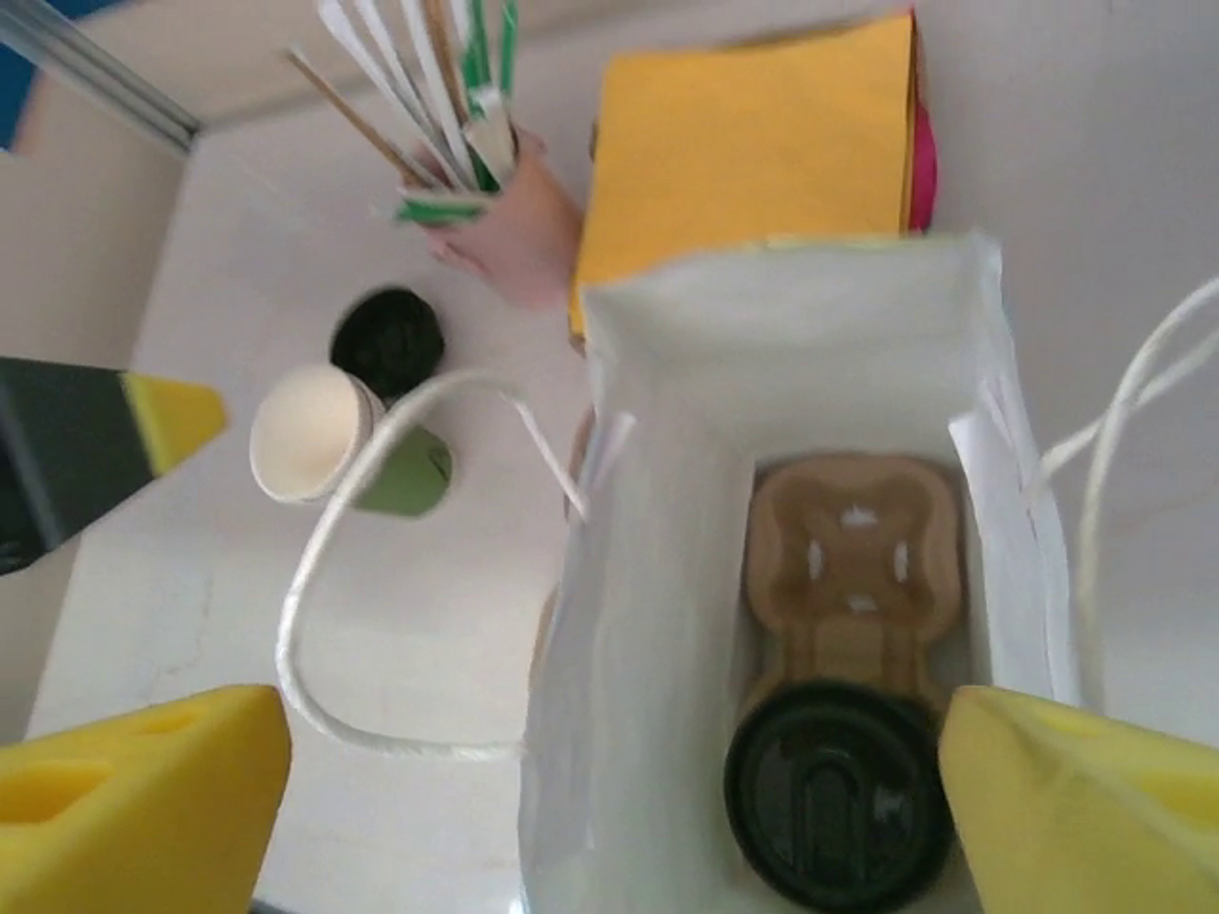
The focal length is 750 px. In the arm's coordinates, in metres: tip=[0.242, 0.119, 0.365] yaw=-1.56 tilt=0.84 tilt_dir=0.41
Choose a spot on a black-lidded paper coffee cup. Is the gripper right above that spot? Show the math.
Black-lidded paper coffee cup: at (839, 796)
Spot straight below the gripper: (844, 697)
Gap right in the image: about -0.004 m
Gap up in the image: about -0.037 m
Image right, in the arm's axes = (cos(yaw), sin(yaw)) = (cos(-1.56), sin(-1.56)) = (0.011, -1.000)
Image up, in the arm's axes = (-sin(yaw), cos(yaw)) = (1.000, 0.011)
Move = gap right * image right + gap up * image up = -0.004 * (0.011, -1.000) + (-0.037) * (1.000, 0.011) = (-0.037, 0.004) m
Goal = tip + move = (0.242, 0.119) + (-0.037, 0.004) = (0.205, 0.123) m
Length of the move = sqrt((-0.037)^2 + 0.004^2) = 0.037 m
Lined up (within 0.02 m)? 0.037 >= 0.02, so no
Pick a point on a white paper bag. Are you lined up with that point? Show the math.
White paper bag: at (648, 572)
Spot straight below the gripper: (844, 697)
Gap right in the image: about -0.064 m
Gap up in the image: about 0.047 m
Image right, in the arm's axes = (cos(yaw), sin(yaw)) = (cos(-1.56), sin(-1.56)) = (0.011, -1.000)
Image up, in the arm's axes = (-sin(yaw), cos(yaw)) = (1.000, 0.011)
Move = gap right * image right + gap up * image up = -0.064 * (0.011, -1.000) + 0.047 * (1.000, 0.011) = (0.046, 0.065) m
Goal = tip + move = (0.242, 0.119) + (0.046, 0.065) = (0.288, 0.184) m
Length of the move = sqrt(0.046^2 + 0.065^2) = 0.080 m
Lined up (within 0.02 m)? 0.080 >= 0.02, so no
